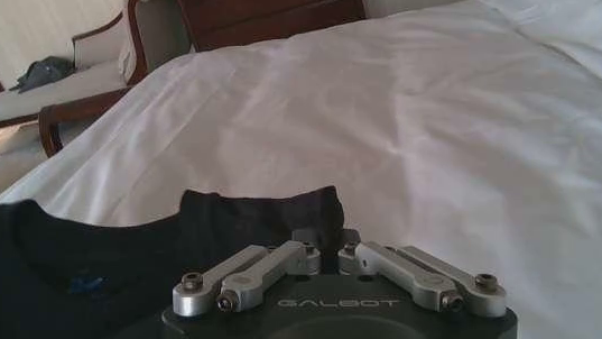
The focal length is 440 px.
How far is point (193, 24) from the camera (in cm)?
287.0
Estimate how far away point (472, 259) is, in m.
0.357
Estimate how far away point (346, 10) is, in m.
2.666
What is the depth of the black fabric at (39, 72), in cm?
334.1
